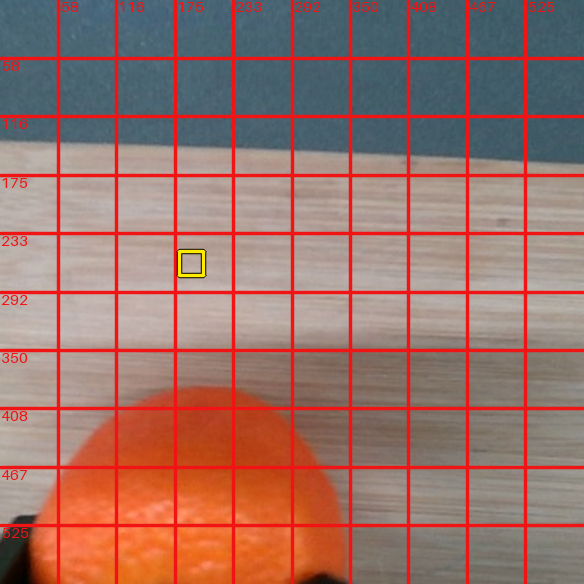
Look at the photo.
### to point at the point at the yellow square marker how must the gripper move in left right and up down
1 mm to the right, 76 mm up

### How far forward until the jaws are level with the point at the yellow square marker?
around 8 mm

